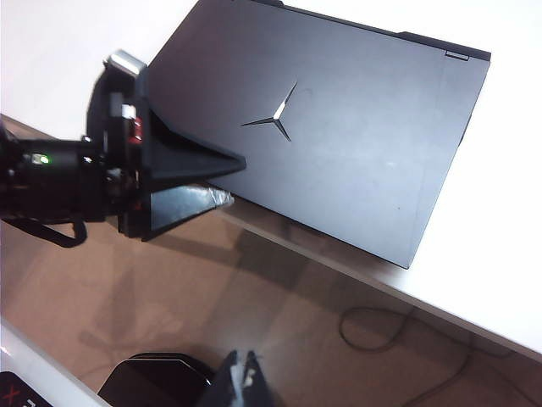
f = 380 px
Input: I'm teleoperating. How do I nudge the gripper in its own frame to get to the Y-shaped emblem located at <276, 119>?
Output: Right 0.003 m, down 0.059 m, forward 0.336 m
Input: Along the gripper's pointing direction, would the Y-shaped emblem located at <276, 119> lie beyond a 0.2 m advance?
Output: Yes
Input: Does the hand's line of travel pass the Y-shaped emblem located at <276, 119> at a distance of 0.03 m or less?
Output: No
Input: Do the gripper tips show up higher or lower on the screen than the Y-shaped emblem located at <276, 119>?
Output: Lower
